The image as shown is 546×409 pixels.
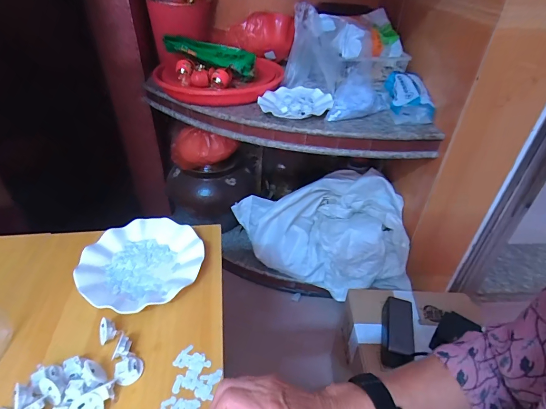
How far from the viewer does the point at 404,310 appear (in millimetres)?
693

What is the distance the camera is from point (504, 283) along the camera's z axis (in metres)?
1.130

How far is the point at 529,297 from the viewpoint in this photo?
3.664ft

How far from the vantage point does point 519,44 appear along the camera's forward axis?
0.591 m

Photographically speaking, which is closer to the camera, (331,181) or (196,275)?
(196,275)

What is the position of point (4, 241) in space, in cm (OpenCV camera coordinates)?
(-46.5, 6.4, 58.0)

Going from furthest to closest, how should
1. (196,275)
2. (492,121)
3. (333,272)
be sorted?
(333,272), (492,121), (196,275)

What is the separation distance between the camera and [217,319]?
0.462 meters

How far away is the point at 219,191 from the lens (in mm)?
1077

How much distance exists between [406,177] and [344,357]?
563mm

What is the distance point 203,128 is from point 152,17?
41.9 centimetres

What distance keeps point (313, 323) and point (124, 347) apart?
2.359ft

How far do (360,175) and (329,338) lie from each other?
51.6 centimetres

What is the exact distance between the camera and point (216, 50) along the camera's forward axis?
3.068ft

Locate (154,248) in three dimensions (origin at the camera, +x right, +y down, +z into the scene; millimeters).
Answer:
(-200, 75, 564)

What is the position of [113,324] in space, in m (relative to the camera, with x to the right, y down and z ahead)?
(-0.207, 0.155, 0.434)

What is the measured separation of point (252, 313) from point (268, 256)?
17.9 centimetres

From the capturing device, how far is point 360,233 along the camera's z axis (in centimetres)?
93.5

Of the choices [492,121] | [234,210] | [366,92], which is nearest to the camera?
[492,121]

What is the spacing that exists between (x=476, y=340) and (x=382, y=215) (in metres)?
0.603

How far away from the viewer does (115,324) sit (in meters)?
0.447

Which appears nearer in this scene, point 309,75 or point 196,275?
point 196,275

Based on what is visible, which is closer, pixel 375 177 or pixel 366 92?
pixel 366 92
